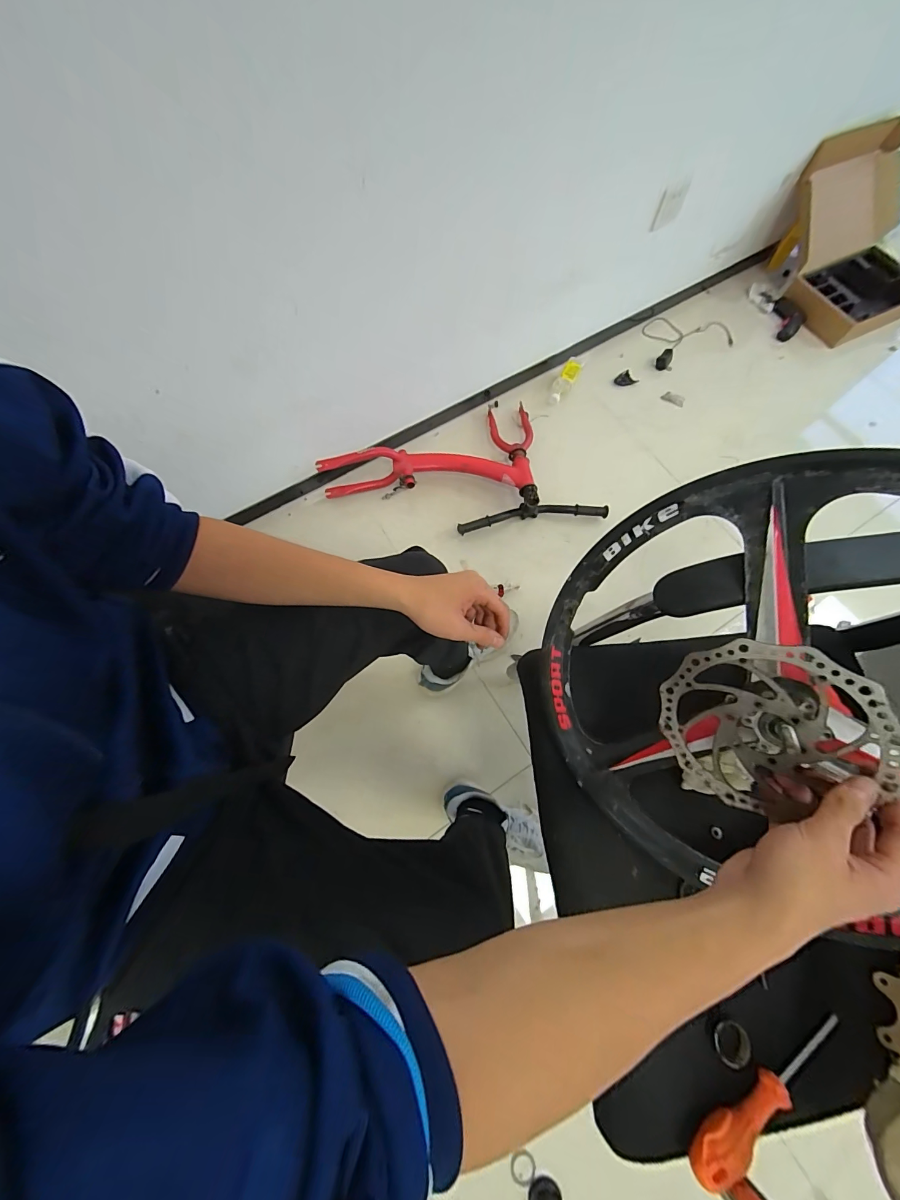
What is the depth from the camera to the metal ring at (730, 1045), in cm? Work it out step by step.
Opposite edges: (722, 1019), (742, 1070)
Real span parallel to the image plane ≈ 5.2 cm
Span in pixels = √((742 - 722)² + (1070 - 1019)²) = 55 px
Focal length ≈ 390 px
Distance = focal length · real span / span in pixels = 390 · 5.2 / 55 = 36.9 cm
